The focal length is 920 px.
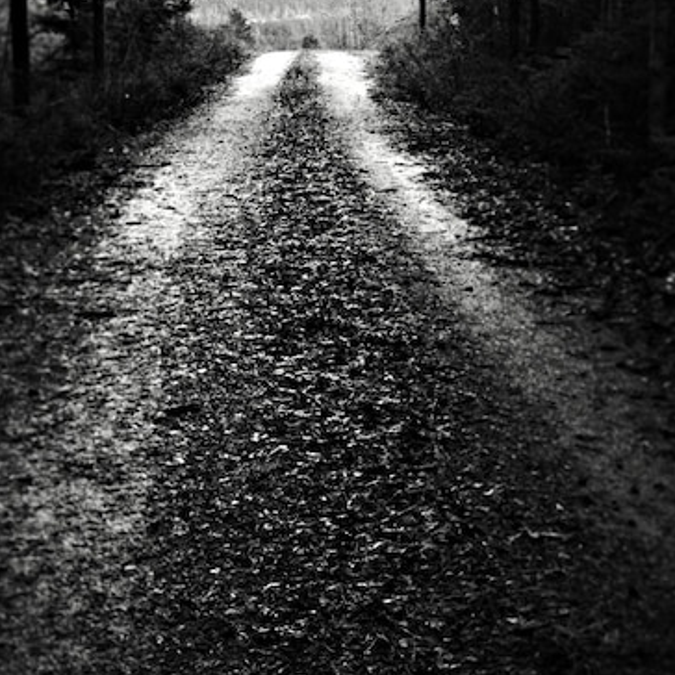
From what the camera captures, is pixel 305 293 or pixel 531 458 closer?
pixel 531 458

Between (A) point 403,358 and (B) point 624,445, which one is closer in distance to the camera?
(B) point 624,445

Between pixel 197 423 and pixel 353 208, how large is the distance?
585 centimetres

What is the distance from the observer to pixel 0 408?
664 centimetres

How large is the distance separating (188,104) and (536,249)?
13.5 m

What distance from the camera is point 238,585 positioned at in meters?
5.62

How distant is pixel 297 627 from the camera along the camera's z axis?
5383 millimetres

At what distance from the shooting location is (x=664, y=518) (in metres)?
5.57

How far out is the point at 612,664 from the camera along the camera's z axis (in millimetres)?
4815

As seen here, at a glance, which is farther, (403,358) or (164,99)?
(164,99)

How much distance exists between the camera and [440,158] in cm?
1498

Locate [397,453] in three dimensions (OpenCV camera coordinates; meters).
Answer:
(0.44, 0.85, 6.74)

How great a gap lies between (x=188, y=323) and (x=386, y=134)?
9953 mm

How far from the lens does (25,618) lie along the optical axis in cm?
497

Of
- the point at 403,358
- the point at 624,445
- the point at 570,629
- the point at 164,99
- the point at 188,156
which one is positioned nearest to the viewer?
the point at 570,629

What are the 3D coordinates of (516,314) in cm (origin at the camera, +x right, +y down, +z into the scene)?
(165, -21, 854)

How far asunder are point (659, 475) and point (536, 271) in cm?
390

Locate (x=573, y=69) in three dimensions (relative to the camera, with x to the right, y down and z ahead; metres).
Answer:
(3.36, -3.81, 13.29)

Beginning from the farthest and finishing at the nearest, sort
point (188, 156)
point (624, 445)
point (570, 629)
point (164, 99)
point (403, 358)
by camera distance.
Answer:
point (164, 99) → point (188, 156) → point (403, 358) → point (624, 445) → point (570, 629)

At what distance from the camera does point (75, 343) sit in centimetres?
784

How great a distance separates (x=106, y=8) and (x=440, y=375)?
1984 cm

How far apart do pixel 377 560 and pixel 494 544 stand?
2.43 ft

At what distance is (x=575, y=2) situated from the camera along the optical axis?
16.0 meters
